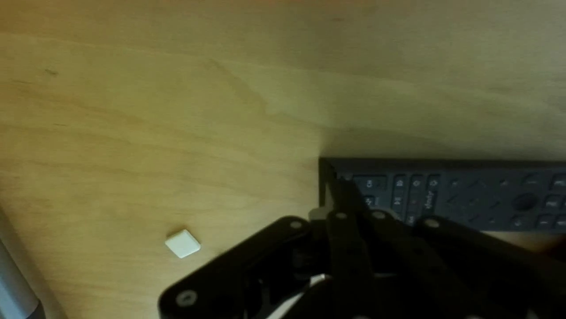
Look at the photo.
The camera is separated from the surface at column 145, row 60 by 17.7 cm.
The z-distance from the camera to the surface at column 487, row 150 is 19.5 cm.
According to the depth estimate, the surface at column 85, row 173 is 21.4 cm from the camera.
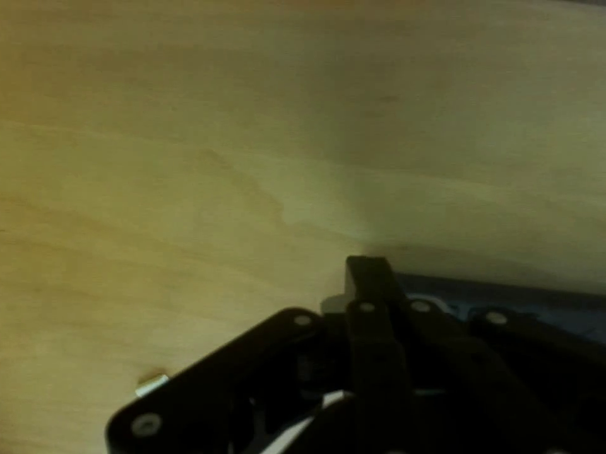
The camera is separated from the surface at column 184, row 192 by 18.4 cm.
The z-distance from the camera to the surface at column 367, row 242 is 19.0 cm.
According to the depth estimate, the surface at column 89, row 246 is 19.9 cm from the camera.
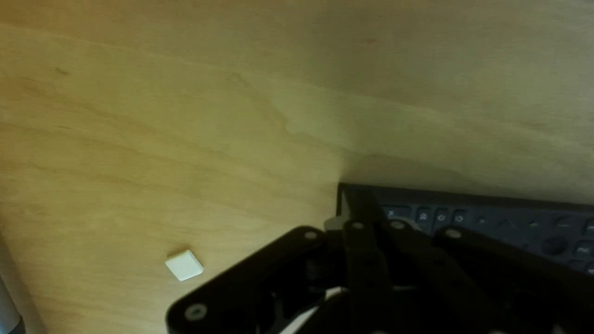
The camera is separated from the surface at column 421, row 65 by 16.8 cm.
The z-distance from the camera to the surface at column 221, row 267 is 23.2 cm.
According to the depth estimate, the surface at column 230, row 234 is 21.9 cm from the camera.
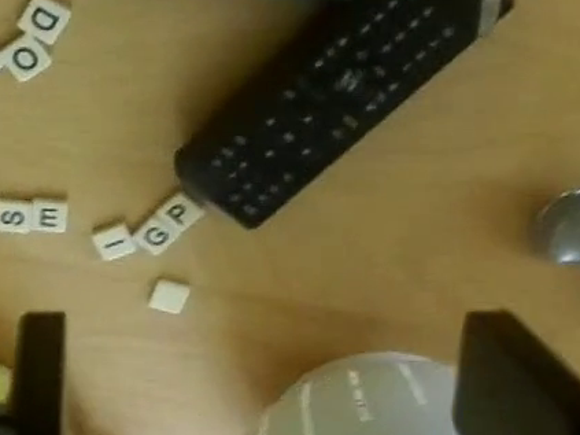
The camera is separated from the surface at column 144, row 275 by 55.4 cm.
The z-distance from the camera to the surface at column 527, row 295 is 60.0 cm.
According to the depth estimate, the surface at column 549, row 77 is 51.8 cm from the camera.
